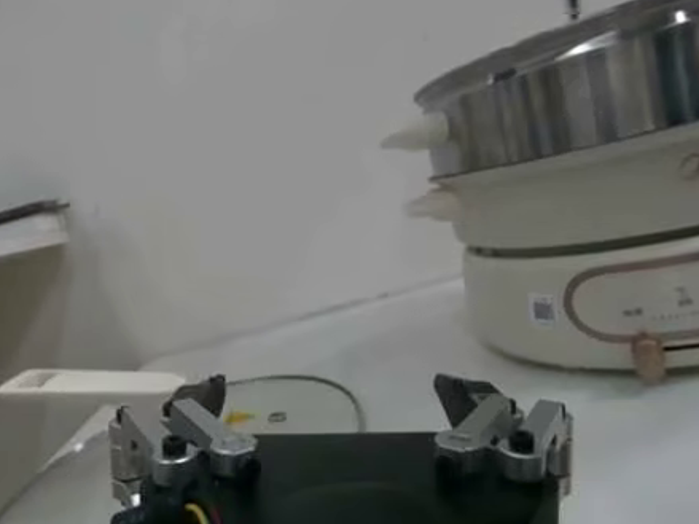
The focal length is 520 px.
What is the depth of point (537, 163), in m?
0.326
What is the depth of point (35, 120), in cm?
76.2
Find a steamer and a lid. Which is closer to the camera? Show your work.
Steamer: at (634, 109), depth ≈ 29.3 cm
Lid: at (269, 395), depth ≈ 49.5 cm
Compare the depths: 29.3 < 49.5
Answer: steamer
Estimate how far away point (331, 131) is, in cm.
73.0
